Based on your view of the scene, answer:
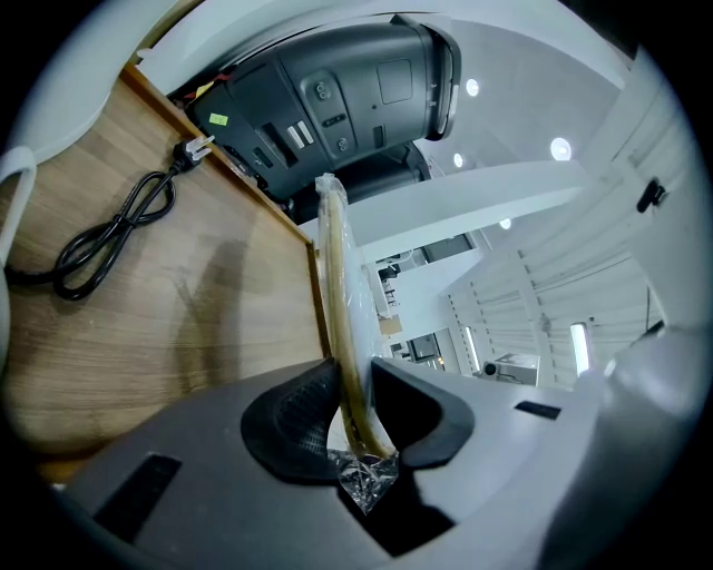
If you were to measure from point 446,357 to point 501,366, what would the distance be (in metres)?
5.329

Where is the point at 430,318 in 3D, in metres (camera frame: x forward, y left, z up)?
(4.344, -2.080, -1.049)

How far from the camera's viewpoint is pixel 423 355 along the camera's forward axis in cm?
468.8

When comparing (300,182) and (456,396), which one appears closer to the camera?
(456,396)

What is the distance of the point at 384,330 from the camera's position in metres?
4.027

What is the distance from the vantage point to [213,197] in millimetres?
152

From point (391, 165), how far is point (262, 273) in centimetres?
104.7

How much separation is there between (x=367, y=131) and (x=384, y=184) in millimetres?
403

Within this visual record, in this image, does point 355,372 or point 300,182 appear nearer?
point 355,372

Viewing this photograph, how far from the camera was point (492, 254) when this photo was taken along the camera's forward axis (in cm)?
243.8

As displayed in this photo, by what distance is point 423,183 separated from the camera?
0.722 metres

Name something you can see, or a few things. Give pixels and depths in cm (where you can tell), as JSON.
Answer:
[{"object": "slipper", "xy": [338, 284], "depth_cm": 11.0}, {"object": "dark appliance", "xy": [334, 95]}]

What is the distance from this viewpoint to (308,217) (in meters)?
1.001

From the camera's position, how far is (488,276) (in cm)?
272.4

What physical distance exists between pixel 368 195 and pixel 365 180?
9.3 cm

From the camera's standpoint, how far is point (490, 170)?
659 millimetres

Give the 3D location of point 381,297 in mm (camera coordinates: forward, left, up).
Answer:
(861, -138, -87)
